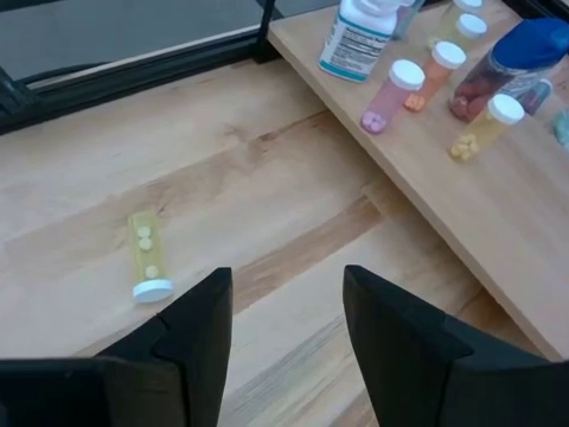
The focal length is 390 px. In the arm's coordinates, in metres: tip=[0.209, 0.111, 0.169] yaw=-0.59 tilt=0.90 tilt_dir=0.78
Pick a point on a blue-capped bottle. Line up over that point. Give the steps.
Blue-capped bottle: at (516, 65)
Spot straight below the gripper: (206, 374)
Offset right in the picture ~ 0.225 m
Offset up in the picture ~ 0.224 m
Picture right, in the arm's axes = (cos(yaw), sin(yaw)) = (cos(-0.59), sin(-0.59)) = (0.831, -0.556)
Picture up, in the arm's axes = (-sin(yaw), cos(yaw)) = (0.556, 0.831)
Move = offset right * picture right + offset up * picture up = 0.225 * (0.831, -0.556) + 0.224 * (0.556, 0.831) = (0.312, 0.061) m
Target = tip + move = (0.209, 0.111) + (0.312, 0.061) = (0.521, 0.172) m
Length of the move = sqrt(0.312**2 + 0.061**2) = 0.318 m
Lined up already (within 0.02 m)? 0.318 >= 0.02, so no
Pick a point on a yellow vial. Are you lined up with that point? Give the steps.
Yellow vial: at (146, 252)
Spot straight below the gripper: (206, 374)
Offset right in the picture ~ -0.050 m
Offset up in the picture ~ 0.084 m
Picture right, in the arm's axes = (cos(yaw), sin(yaw)) = (cos(-0.59), sin(-0.59)) = (0.831, -0.556)
Picture up, in the arm's axes = (-sin(yaw), cos(yaw)) = (0.556, 0.831)
Move = offset right * picture right + offset up * picture up = -0.050 * (0.831, -0.556) + 0.084 * (0.556, 0.831) = (0.005, 0.098) m
Target = tip + move = (0.209, 0.111) + (0.005, 0.098) = (0.214, 0.209) m
Length of the move = sqrt(0.005**2 + 0.098**2) = 0.098 m
Lined up (within 0.02 m)? 0.098 >= 0.02, so no
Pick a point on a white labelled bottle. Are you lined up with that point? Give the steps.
White labelled bottle: at (358, 34)
Spot straight below the gripper: (206, 374)
Offset right in the picture ~ 0.102 m
Offset up in the picture ~ 0.257 m
Picture right, in the arm's axes = (cos(yaw), sin(yaw)) = (cos(-0.59), sin(-0.59)) = (0.831, -0.556)
Picture up, in the arm's axes = (-sin(yaw), cos(yaw)) = (0.556, 0.831)
Move = offset right * picture right + offset up * picture up = 0.102 * (0.831, -0.556) + 0.257 * (0.556, 0.831) = (0.228, 0.157) m
Target = tip + move = (0.209, 0.111) + (0.228, 0.157) = (0.437, 0.268) m
Length of the move = sqrt(0.228**2 + 0.157**2) = 0.277 m
Lined up (within 0.02 m)? 0.277 >= 0.02, so no
